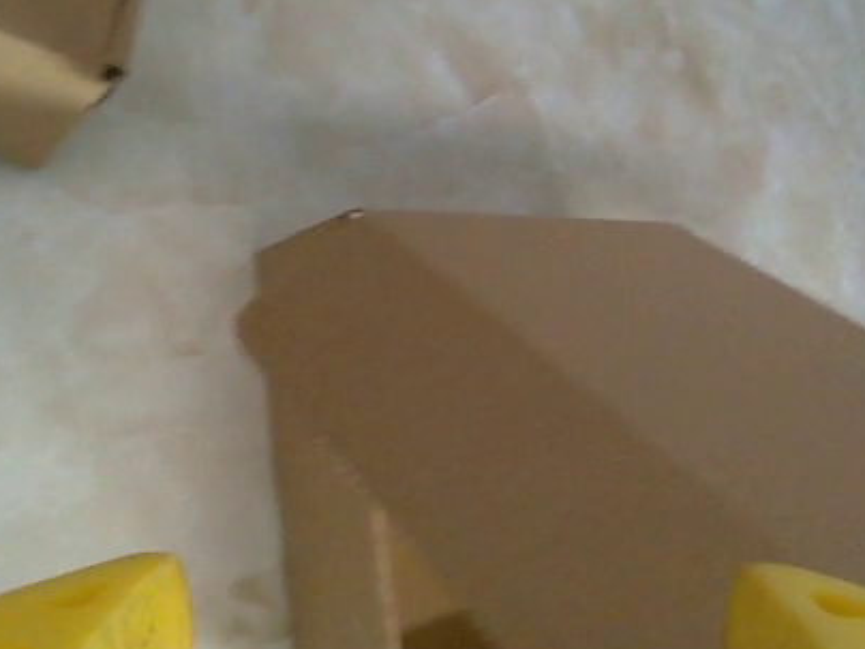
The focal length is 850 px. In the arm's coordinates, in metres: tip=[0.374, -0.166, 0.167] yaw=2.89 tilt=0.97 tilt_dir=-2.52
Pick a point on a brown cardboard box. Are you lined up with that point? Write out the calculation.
Brown cardboard box: pixel (574, 416)
Where the gripper would land if lowered vertically: (28, 540)
Offset right in the image: about 0.059 m
Offset up in the image: about 0.027 m
Image right, in the arm's axes = (cos(yaw), sin(yaw)) = (cos(2.89), sin(2.89)) = (-0.969, 0.249)
Image up, in the arm's axes = (-sin(yaw), cos(yaw)) = (-0.249, -0.969)
Move = offset right * image right + offset up * image up = 0.059 * (-0.969, 0.249) + 0.027 * (-0.249, -0.969) = (-0.064, -0.011) m
New position = tip + move = (0.374, -0.166) + (-0.064, -0.011) = (0.310, -0.177) m
Length of the move = sqrt((-0.064)^2 + (-0.011)^2) = 0.065 m
Lined up (within 0.02 m)? 0.065 >= 0.02, so no
